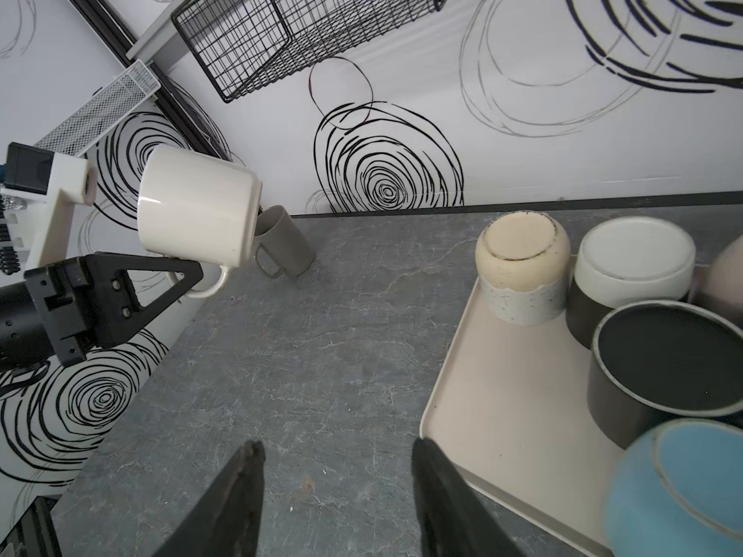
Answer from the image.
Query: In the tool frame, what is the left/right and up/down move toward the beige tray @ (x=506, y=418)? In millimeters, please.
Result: Right 173 mm; down 172 mm.
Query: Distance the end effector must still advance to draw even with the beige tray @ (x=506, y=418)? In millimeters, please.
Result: 155 mm.
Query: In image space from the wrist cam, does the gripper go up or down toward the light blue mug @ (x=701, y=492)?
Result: Down.
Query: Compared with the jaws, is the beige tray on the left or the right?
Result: Right.
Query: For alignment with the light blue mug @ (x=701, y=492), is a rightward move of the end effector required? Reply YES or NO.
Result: YES.
